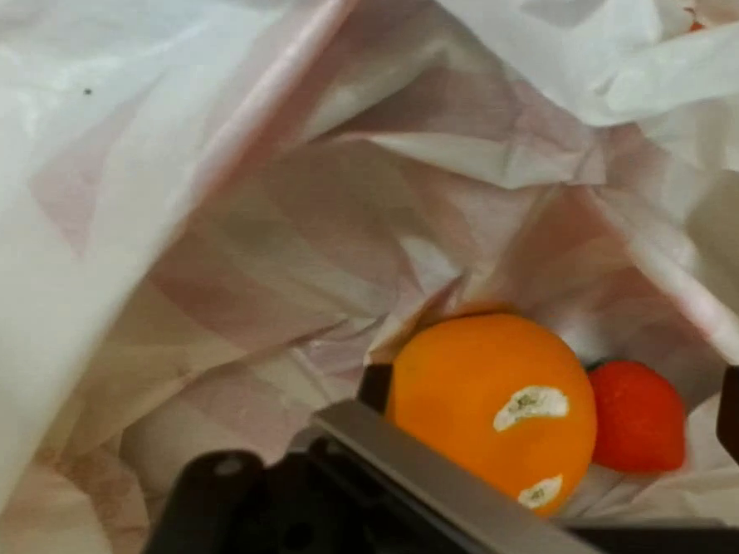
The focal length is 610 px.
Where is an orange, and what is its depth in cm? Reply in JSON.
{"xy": [483, 397], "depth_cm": 19.1}
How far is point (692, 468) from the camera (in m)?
0.262
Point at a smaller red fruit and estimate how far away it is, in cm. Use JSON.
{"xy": [641, 422], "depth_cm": 23.1}
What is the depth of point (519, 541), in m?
0.080
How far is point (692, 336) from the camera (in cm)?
25.6
